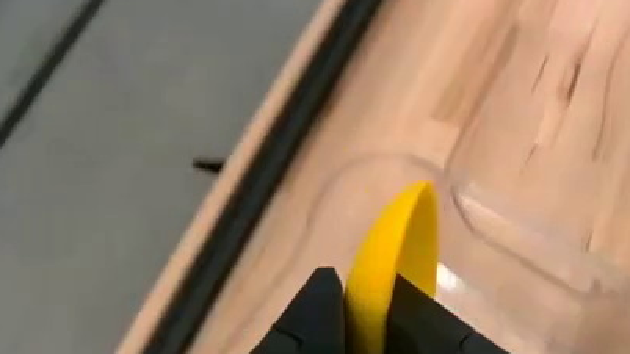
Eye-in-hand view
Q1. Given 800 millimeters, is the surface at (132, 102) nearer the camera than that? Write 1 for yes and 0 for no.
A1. 0

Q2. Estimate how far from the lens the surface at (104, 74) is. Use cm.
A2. 164.0 centimeters.

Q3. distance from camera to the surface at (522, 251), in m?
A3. 0.285 meters.

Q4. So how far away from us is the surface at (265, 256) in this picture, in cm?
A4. 32.4 centimeters.

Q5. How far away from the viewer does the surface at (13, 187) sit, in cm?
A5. 155.1 centimeters.

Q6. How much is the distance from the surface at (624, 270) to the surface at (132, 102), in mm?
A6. 1502 millimeters.

